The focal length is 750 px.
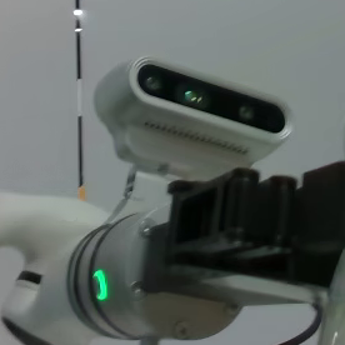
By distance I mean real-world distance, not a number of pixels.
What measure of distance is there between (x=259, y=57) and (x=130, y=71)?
0.52 m

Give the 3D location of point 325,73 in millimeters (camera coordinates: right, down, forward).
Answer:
(179, -117, 871)

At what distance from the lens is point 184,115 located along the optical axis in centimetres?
35.9

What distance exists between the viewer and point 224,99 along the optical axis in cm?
36.9

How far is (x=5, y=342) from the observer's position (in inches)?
32.20

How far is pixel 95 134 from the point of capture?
828mm

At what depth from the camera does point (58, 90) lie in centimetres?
82.2

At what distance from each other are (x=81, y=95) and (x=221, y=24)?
176mm

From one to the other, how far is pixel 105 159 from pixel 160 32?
15.2 cm

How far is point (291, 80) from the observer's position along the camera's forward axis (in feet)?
2.84

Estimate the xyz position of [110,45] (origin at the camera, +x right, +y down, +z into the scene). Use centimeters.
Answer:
(-6.7, -13.8, 83.0)

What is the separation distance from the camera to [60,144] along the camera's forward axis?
32.41 inches

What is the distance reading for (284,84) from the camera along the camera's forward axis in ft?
2.83

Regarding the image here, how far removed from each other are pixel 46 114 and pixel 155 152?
46.5 cm

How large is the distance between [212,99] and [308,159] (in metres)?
0.52

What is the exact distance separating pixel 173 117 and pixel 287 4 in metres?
0.55

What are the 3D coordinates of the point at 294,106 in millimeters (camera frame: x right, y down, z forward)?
(141, -76, 865)

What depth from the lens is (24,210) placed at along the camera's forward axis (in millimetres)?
452
